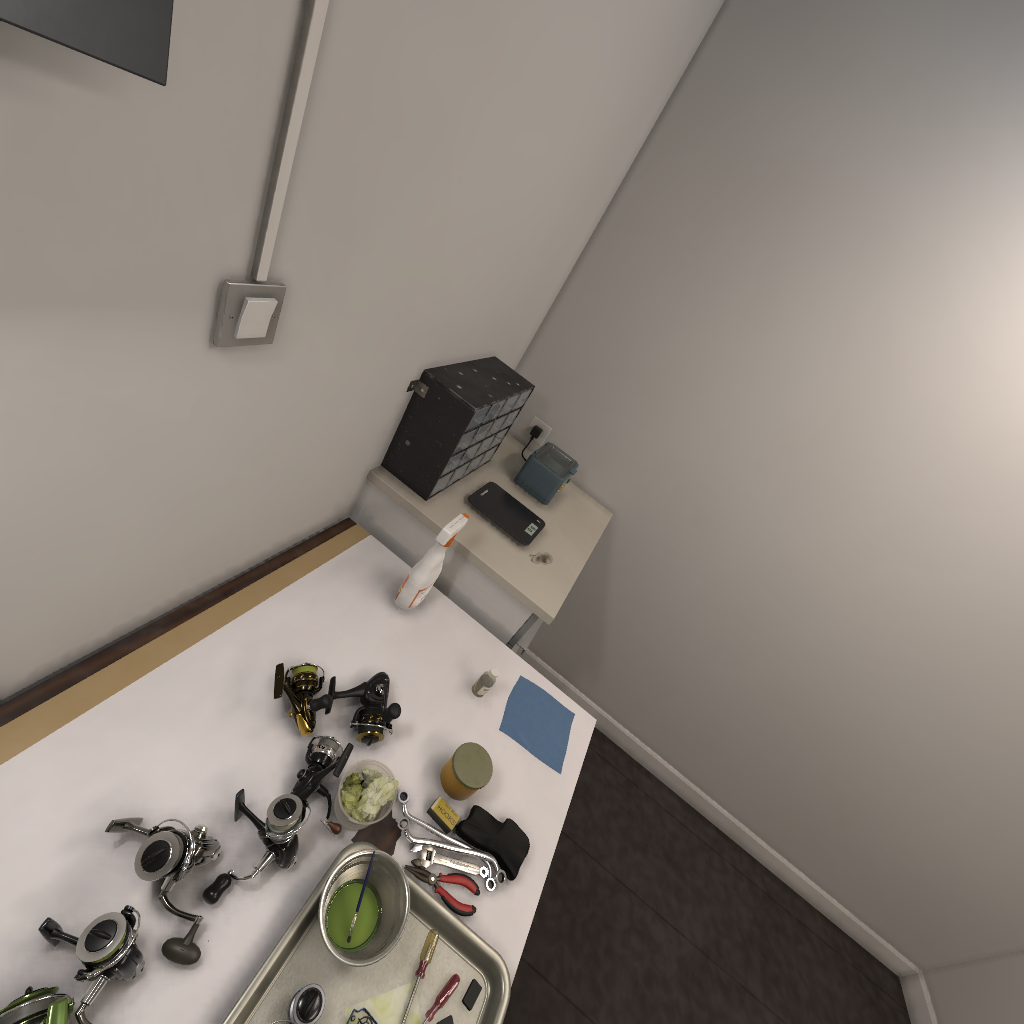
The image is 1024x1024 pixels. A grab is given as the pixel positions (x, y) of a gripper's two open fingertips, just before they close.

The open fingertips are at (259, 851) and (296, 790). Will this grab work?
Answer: Yes

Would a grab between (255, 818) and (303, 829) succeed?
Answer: Yes

